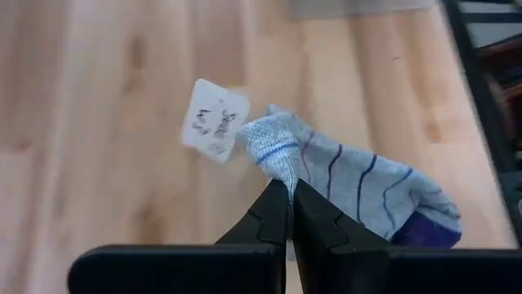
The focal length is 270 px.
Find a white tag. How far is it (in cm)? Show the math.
Pixel: (213, 121)
Endpoints: (200, 151), (226, 88)
Apparent span = √((226 - 200)² + (151 - 88)²) = 68 px
Real span ≈ 5.3 cm
Distance from the camera = focal length · real span / apparent span = 270 · 5.3 / 68 = 21.0 cm
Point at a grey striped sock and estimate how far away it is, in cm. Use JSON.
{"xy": [351, 192], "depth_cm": 14.2}
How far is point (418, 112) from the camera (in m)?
0.22
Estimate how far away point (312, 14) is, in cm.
23.7
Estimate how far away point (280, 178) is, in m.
0.10
